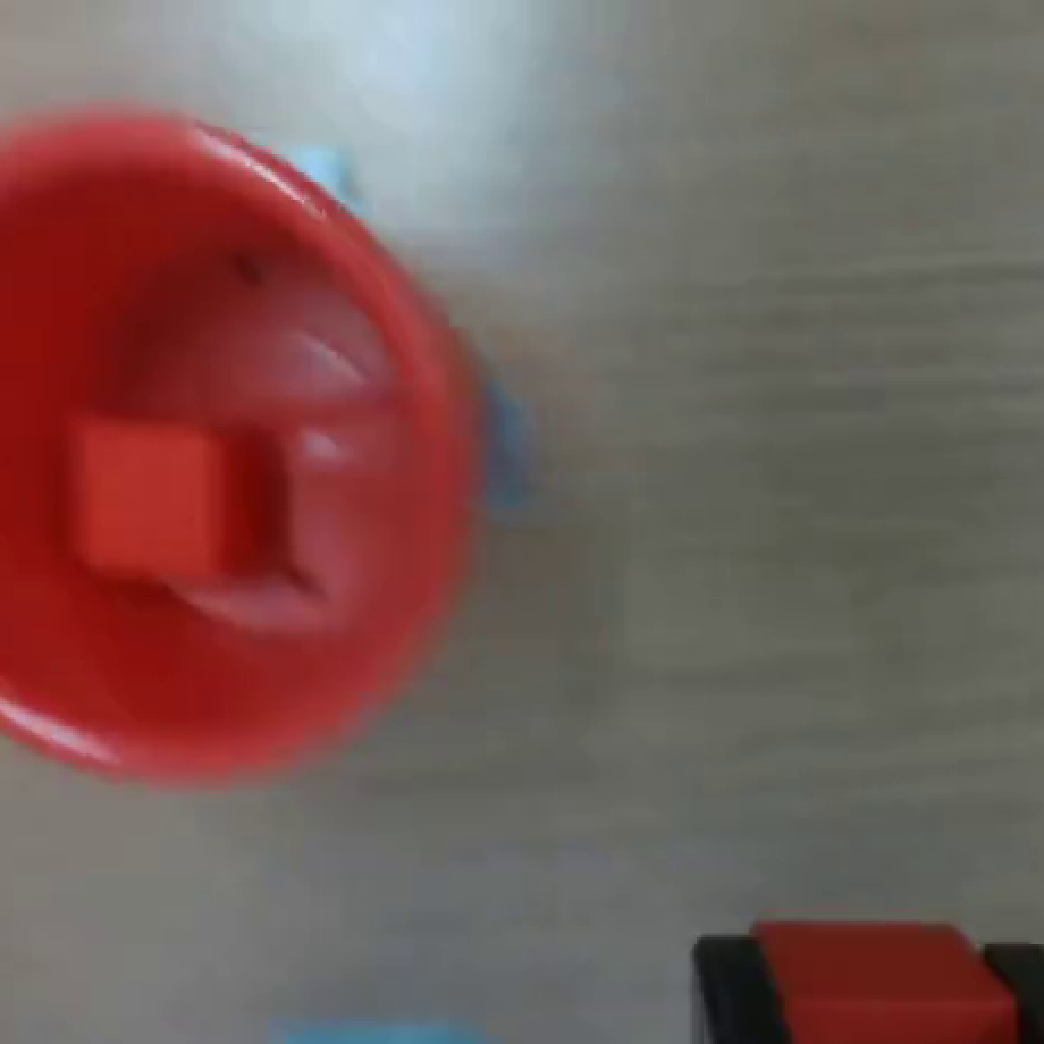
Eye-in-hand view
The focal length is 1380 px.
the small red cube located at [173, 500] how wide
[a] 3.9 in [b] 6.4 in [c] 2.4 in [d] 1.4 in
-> d
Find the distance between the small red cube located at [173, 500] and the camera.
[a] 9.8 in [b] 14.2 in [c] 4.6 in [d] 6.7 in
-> a
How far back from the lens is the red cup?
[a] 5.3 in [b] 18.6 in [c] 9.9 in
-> c
